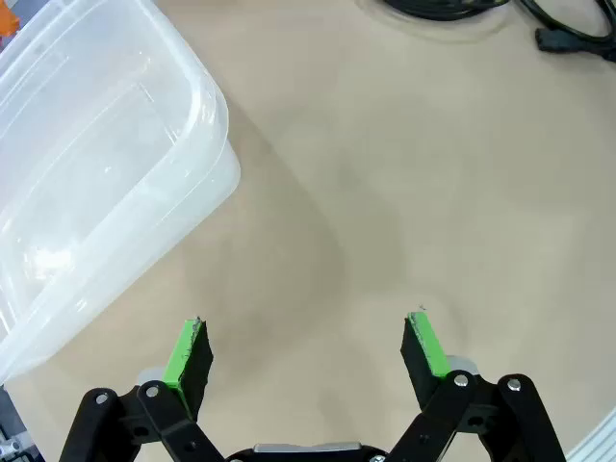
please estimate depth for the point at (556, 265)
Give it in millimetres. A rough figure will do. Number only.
220
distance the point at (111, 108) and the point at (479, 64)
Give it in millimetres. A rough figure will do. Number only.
323
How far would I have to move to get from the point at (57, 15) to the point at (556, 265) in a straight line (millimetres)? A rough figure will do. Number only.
430
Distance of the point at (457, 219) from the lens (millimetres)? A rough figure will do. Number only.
233
